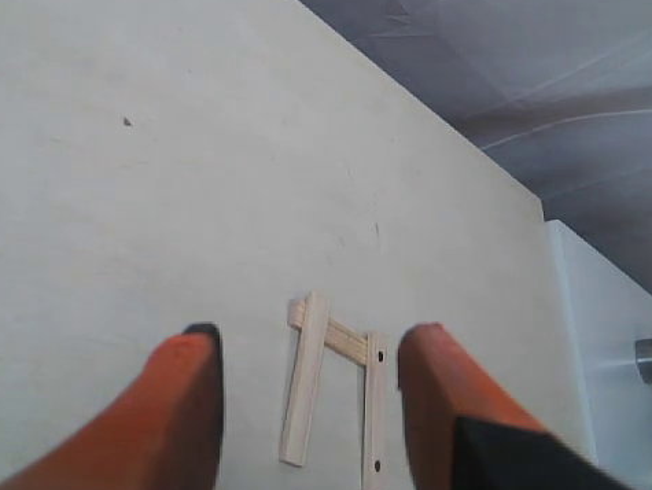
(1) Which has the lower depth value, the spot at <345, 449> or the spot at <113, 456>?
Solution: spot at <113, 456>
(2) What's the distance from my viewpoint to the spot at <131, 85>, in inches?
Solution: 15.7
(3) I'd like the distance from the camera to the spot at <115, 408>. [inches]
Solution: 3.5
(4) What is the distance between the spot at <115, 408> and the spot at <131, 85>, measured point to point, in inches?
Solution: 13.5
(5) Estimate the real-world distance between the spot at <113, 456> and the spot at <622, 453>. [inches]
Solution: 40.2
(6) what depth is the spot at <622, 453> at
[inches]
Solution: 38.1
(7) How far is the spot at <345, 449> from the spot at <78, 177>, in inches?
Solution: 10.2
